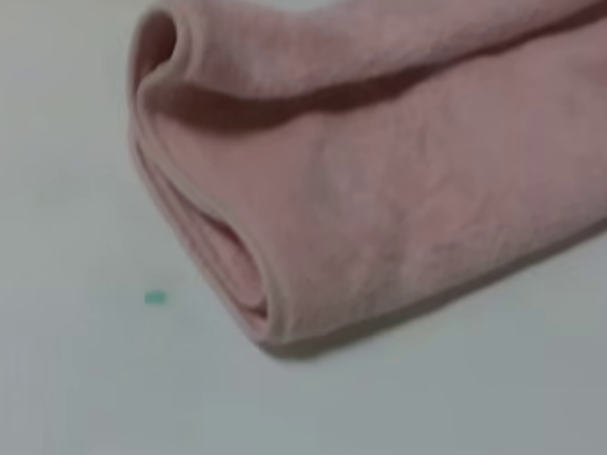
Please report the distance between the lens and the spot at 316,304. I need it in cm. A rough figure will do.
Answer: 40 cm
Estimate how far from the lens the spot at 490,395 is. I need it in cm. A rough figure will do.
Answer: 41 cm
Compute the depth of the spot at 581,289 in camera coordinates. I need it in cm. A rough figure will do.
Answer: 45 cm
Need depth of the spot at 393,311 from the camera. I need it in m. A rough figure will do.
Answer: 0.43 m
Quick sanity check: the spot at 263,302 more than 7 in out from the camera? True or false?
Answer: true
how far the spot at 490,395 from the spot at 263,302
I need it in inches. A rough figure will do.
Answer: 4 in
